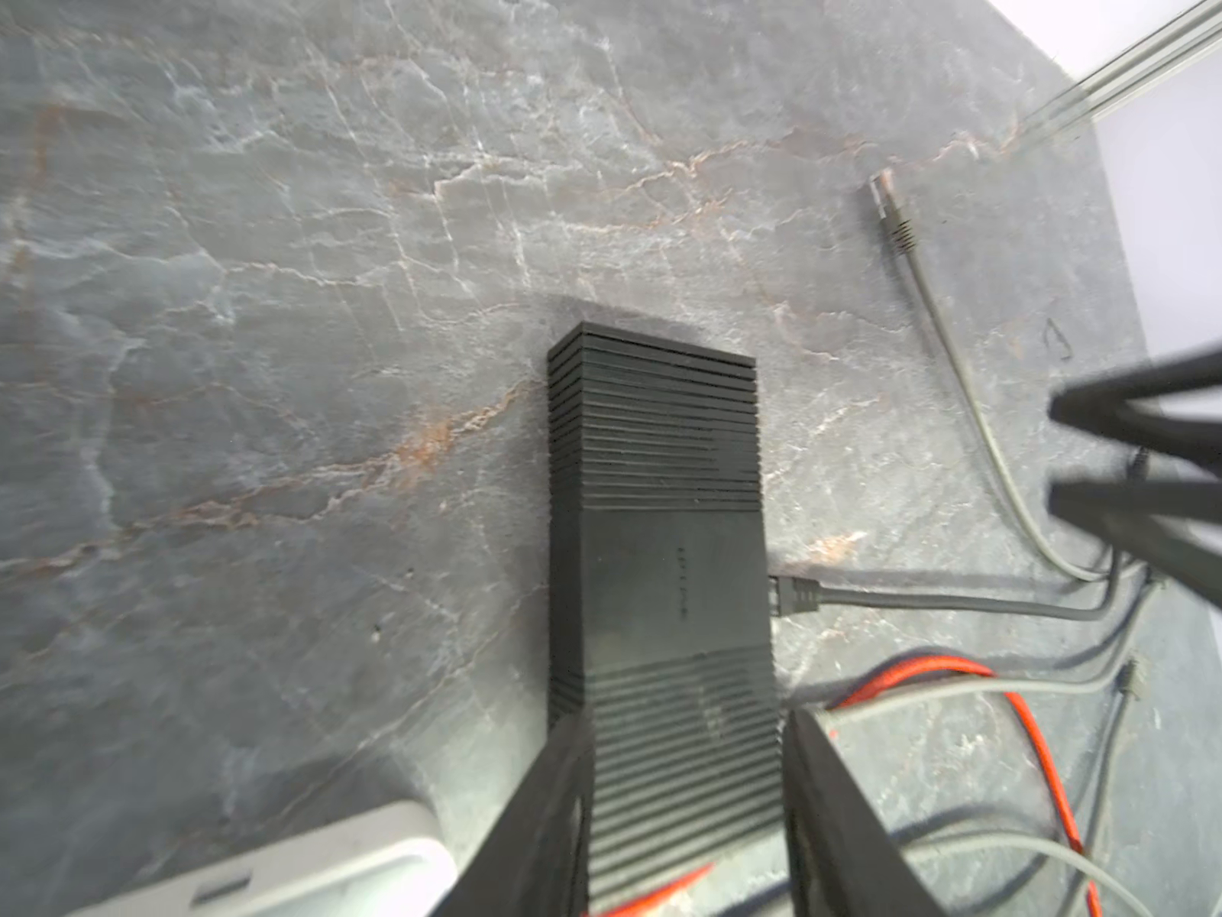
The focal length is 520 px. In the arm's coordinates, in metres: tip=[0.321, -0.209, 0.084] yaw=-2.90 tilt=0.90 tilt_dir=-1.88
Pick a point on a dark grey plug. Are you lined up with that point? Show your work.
Dark grey plug: at (794, 595)
Spot straight below the gripper: (543, 696)
Gap right in the picture ≈ 0.086 m
Gap up in the picture ≈ 0.026 m
Picture right, in the arm's axes = (cos(yaw), sin(yaw)) = (cos(-2.90), sin(-2.90)) = (-0.971, -0.239)
Picture up, in the arm's axes = (-sin(yaw), cos(yaw)) = (0.239, -0.971)
Move = gap right * picture right + gap up * picture up = 0.086 * (-0.971, -0.239) + 0.026 * (0.239, -0.971) = (-0.077, -0.046) m
New position = tip + move = (0.321, -0.209) + (-0.077, -0.046) = (0.244, -0.255) m
Length of the move = sqrt((-0.077)^2 + (-0.046)^2) = 0.090 m
Lined up (within 0.02 m)? 0.090 >= 0.02, so no
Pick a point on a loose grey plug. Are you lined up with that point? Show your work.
Loose grey plug: at (892, 215)
Spot straight below the gripper: (543, 696)
Gap right in the picture ≈ 0.177 m
Gap up in the picture ≈ 0.215 m
Picture right, in the arm's axes = (cos(yaw), sin(yaw)) = (cos(-2.90), sin(-2.90)) = (-0.971, -0.239)
Picture up, in the arm's axes = (-sin(yaw), cos(yaw)) = (0.239, -0.971)
Move = gap right * picture right + gap up * picture up = 0.177 * (-0.971, -0.239) + 0.215 * (0.239, -0.971) = (-0.120, -0.251) m
New position = tip + move = (0.321, -0.209) + (-0.120, -0.251) = (0.201, -0.460) m
Length of the move = sqrt((-0.120)^2 + (-0.251)^2) = 0.278 m
Lined up (within 0.02 m)? 0.278 >= 0.02, so no
